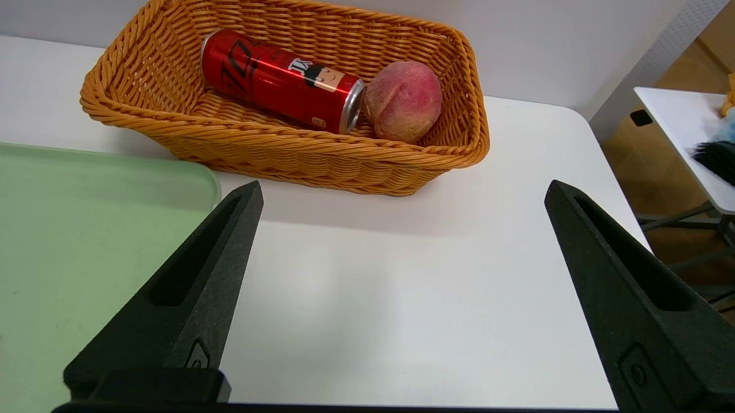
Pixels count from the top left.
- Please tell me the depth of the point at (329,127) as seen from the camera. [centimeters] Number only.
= 34.9
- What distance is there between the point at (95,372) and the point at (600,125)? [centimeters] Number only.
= 166.0
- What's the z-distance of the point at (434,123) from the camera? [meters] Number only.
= 0.369
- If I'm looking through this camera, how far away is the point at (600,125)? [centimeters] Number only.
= 140.2
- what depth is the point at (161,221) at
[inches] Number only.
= 12.0
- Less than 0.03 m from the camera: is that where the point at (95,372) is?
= No
